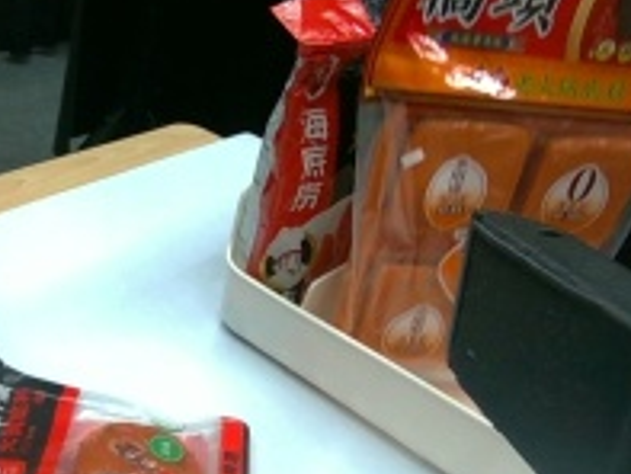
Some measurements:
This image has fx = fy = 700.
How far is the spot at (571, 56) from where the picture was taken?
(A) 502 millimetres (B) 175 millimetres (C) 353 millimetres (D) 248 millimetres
(C)
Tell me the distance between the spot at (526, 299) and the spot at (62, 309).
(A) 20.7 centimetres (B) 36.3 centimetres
(B)
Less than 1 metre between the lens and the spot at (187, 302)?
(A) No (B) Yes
(B)
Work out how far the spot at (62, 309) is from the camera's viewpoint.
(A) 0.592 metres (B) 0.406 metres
(B)
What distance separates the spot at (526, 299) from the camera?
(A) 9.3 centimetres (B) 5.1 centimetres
(A)
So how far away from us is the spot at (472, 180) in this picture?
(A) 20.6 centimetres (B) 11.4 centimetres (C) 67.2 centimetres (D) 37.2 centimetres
(D)
